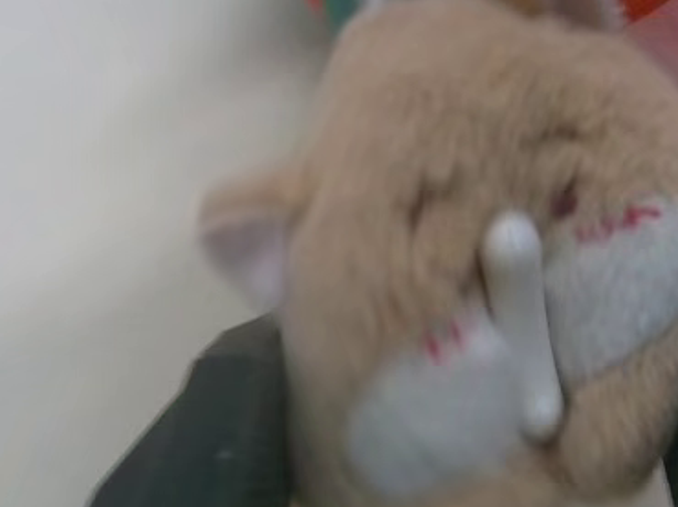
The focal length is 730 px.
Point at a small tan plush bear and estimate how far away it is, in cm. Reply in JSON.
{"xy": [488, 268], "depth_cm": 7.8}
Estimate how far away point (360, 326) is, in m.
0.08
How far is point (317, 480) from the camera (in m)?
0.08
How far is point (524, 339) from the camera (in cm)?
7.9
